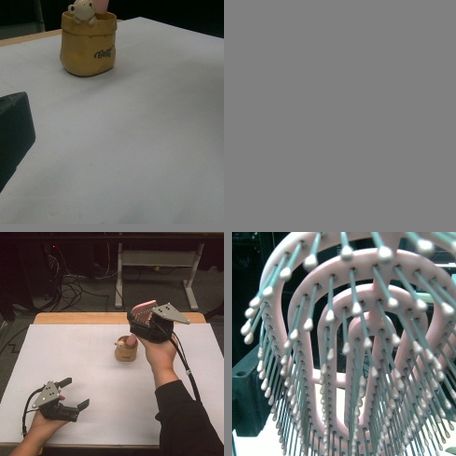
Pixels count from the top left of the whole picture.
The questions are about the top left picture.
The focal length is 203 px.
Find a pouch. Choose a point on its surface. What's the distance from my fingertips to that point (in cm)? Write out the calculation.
Where the fingertips would meet: at (133, 103), depth ≈ 10.8 cm
Pouch: at (88, 43), depth ≈ 26.8 cm
Ahead = object depth - fingertip depth = 26.8 - 10.8 = 16.0 cm
Right of the fingertips ≈ -5.3 cm
Down from the fingertips ≈ -8.7 cm
Straight-line distance = √(ahead² + right² + down²) = √(16.0² + (-5.3)² + (-8.7)²) = 19.0 cm
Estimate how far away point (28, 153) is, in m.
0.174
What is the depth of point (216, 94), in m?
0.287
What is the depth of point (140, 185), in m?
0.158
